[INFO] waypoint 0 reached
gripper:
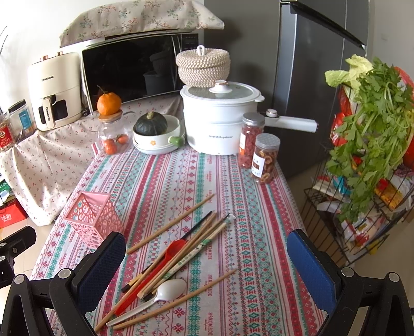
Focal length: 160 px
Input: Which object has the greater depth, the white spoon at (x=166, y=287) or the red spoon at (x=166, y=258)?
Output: the red spoon
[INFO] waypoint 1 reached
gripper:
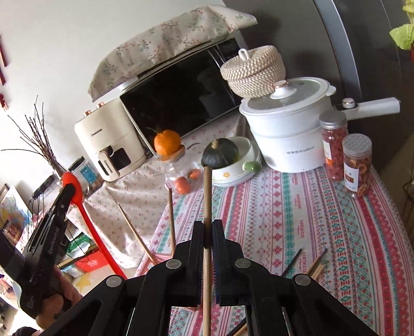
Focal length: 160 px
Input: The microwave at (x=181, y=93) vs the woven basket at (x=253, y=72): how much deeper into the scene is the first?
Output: 21.2 cm
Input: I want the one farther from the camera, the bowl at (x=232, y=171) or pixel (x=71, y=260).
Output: pixel (x=71, y=260)
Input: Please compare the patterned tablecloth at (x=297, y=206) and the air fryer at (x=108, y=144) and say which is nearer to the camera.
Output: the patterned tablecloth
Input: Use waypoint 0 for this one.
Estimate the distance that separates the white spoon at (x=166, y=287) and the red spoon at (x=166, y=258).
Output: 5.7 cm
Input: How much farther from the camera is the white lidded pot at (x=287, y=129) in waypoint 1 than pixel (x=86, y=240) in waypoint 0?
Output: 6.3 cm
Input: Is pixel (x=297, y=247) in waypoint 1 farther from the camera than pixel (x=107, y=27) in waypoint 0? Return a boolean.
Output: false
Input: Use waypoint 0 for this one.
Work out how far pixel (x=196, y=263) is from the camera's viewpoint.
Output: 31.6 cm
